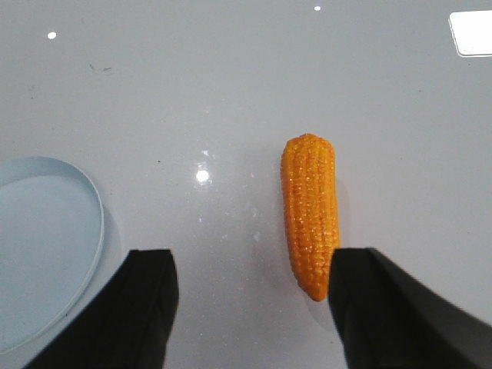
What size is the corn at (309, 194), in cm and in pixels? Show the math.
True size ≈ 13.4 cm
Endpoints: (306, 134), (315, 299)
Apparent size = sqrt((315 - 306)^2 + (299 - 134)^2) = 165 px
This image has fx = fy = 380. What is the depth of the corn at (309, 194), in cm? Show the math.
Depth = focal length * true size / apparent size = 380 * 13.4 / 165 = 30.9 cm
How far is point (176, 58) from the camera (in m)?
0.45
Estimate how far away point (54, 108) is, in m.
0.43
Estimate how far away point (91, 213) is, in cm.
35.7
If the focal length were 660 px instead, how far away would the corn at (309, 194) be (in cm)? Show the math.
Depth = focal length * true size / apparent size = 660 * 13.4 / 165 = 53.6 cm
